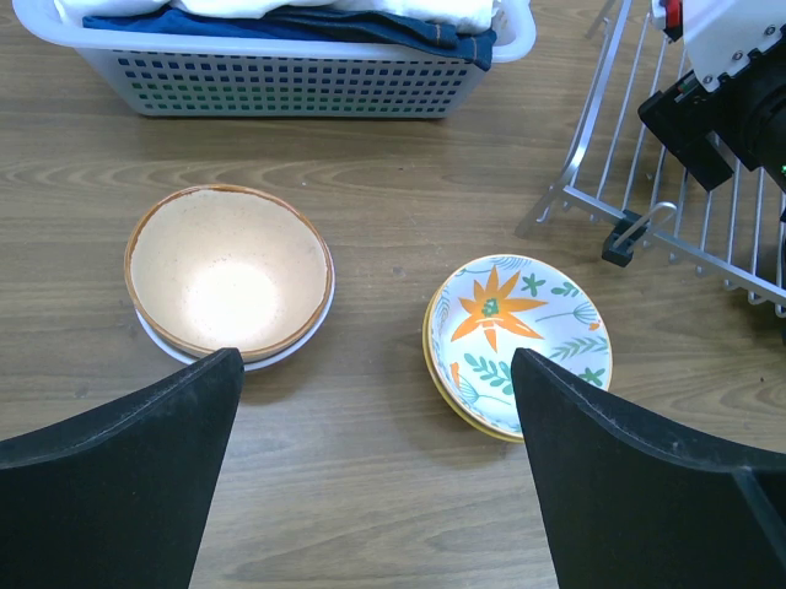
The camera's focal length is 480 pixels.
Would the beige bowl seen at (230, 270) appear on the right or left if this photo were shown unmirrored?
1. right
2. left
2. left
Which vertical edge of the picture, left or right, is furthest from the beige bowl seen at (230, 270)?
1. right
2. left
1. right
